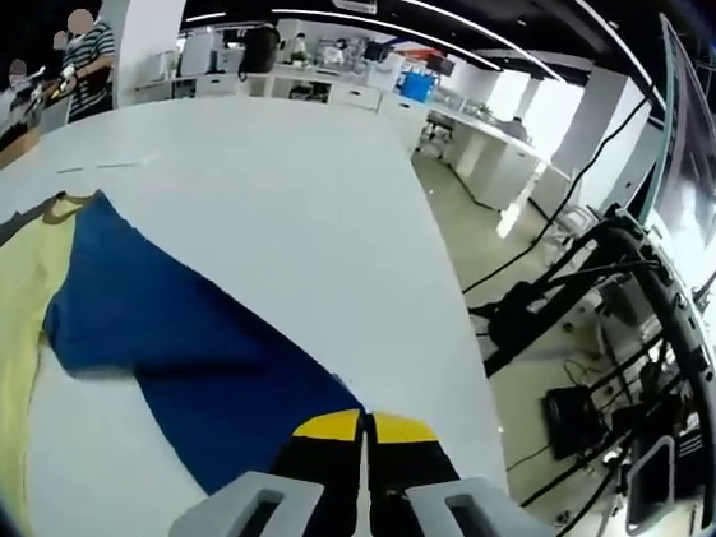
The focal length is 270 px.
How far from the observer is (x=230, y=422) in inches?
4.73

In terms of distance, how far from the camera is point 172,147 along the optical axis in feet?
1.191

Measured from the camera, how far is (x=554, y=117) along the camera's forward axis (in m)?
3.218

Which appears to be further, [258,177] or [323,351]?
[258,177]

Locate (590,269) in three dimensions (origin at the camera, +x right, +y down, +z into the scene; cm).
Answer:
(32.3, -0.5, 27.4)

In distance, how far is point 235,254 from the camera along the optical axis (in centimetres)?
21.7

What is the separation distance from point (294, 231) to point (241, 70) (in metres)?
2.225

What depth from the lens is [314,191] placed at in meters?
0.323

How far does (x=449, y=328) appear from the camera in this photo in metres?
0.213

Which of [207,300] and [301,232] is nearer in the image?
[207,300]

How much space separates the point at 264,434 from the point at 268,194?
256 millimetres

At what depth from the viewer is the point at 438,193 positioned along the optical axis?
96.21 inches

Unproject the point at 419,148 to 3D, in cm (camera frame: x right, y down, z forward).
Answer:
(82.7, -164.9, 337.4)

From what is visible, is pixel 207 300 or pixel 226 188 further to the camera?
pixel 226 188

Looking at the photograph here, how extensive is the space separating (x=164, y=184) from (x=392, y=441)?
37.3 centimetres

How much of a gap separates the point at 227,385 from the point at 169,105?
97.8cm

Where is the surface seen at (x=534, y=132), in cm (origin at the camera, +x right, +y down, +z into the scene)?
(312.8, -251.6, 364.4)

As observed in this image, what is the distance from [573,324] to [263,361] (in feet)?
7.658

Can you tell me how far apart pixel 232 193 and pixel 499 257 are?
2.051 m

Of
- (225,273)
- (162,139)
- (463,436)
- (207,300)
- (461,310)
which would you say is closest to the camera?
(463,436)

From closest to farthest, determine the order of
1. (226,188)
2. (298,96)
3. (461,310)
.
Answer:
(461,310)
(226,188)
(298,96)

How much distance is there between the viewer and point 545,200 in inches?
96.88

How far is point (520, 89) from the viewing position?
381.1 cm
